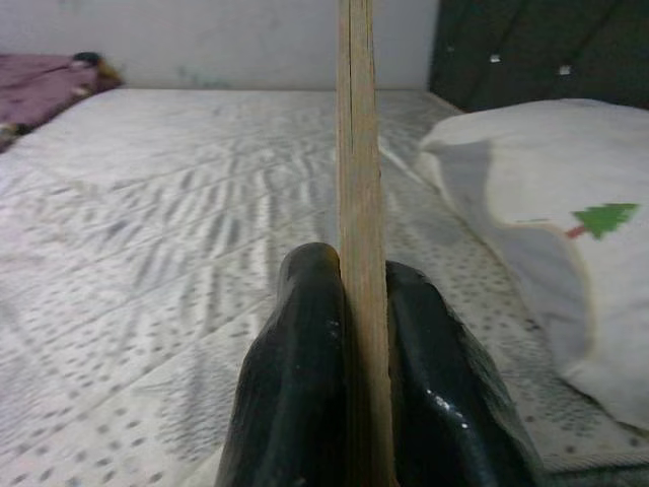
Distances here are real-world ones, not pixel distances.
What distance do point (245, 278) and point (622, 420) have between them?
0.370 m

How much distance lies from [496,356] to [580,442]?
0.094 m

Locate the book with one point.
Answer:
(355, 122)

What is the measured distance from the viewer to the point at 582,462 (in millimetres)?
302

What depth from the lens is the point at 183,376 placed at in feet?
1.155

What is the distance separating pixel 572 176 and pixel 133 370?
1.522 feet

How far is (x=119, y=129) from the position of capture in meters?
0.956

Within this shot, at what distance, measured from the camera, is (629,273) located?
336 millimetres

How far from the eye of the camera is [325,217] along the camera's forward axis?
618mm

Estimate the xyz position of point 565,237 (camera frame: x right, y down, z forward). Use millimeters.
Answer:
(229, -5, 395)

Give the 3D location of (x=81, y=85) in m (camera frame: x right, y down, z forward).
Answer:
(-0.717, -0.460, 1.213)

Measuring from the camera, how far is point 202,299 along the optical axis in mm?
440

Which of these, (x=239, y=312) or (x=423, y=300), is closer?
(x=423, y=300)

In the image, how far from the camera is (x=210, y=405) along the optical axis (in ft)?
1.077

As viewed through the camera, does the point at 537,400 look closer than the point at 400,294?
No

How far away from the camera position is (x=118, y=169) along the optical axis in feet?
2.458

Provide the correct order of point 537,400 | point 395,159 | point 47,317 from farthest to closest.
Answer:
1. point 395,159
2. point 47,317
3. point 537,400

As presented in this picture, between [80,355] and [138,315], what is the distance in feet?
0.205
